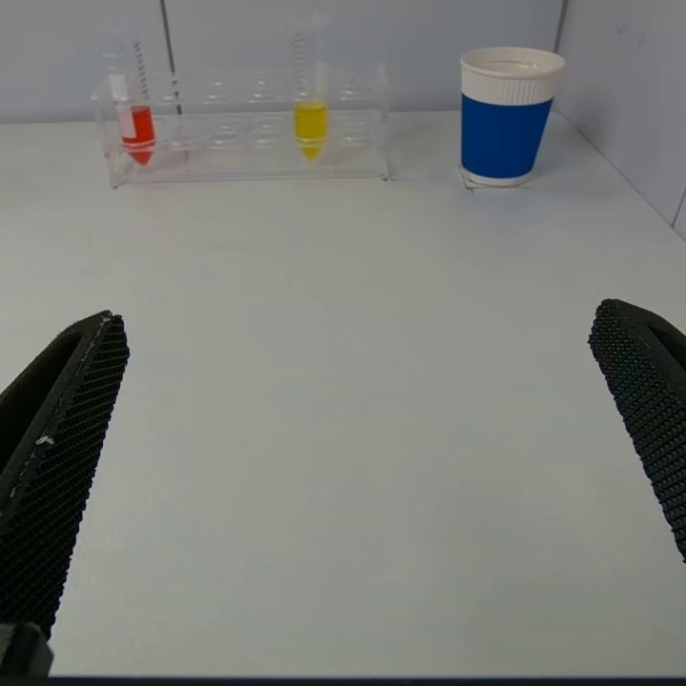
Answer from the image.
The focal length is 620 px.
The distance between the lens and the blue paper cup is 0.439 m.
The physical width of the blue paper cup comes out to 0.063 m.
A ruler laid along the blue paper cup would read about 0.108 m.
